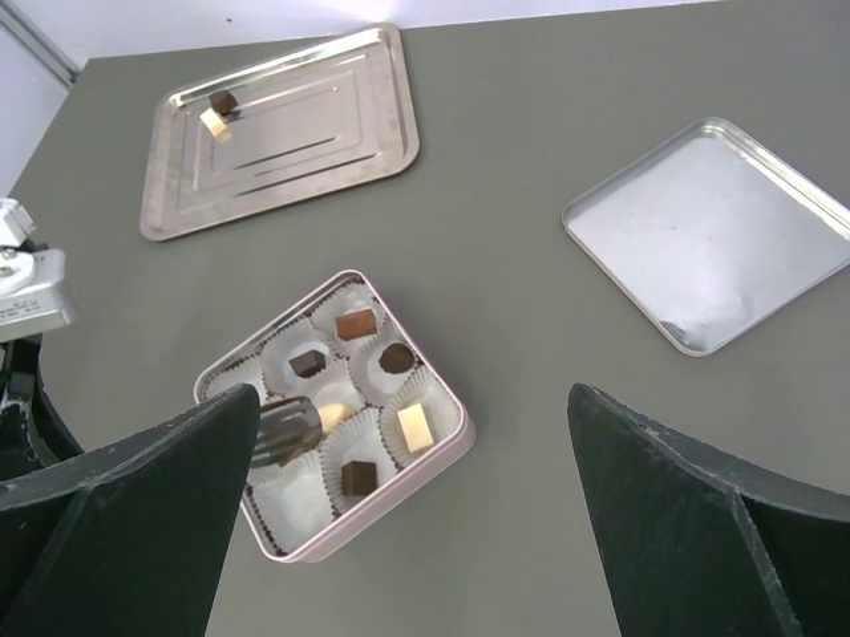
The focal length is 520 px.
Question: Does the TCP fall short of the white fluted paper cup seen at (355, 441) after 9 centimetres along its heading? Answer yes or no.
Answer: Yes.

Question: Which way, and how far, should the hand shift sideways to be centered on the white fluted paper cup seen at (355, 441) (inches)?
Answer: Left 2.1 inches.

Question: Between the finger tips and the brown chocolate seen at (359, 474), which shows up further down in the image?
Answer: The brown chocolate seen at (359, 474).

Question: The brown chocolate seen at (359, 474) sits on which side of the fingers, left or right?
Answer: Left.

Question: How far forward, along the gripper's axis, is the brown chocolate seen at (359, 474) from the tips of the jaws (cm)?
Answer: 9.4 centimetres.

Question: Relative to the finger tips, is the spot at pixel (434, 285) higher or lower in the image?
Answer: Higher.

